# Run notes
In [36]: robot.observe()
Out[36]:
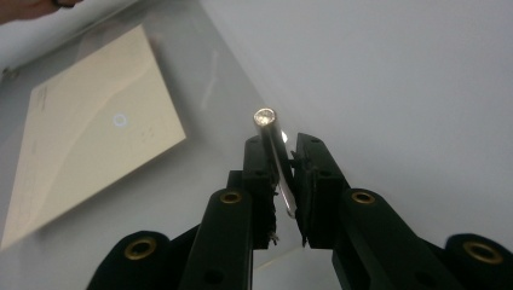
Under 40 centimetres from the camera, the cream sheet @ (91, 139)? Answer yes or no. Yes.
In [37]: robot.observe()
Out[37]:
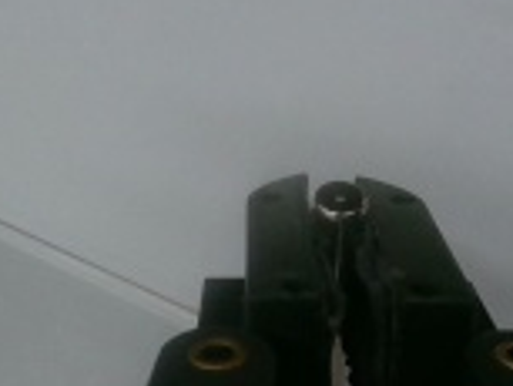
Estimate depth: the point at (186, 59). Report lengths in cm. 20.1 centimetres.
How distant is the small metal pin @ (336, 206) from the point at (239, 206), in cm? 7.0 centimetres.
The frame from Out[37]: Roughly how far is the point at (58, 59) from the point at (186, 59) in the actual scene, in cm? 3.9 centimetres.
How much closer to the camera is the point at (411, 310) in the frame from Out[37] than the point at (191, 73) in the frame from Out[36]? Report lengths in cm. 17.5 centimetres.
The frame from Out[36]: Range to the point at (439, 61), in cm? 19.5 centimetres.
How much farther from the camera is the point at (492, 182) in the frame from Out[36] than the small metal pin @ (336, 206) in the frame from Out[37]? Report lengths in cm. 4.1 centimetres.
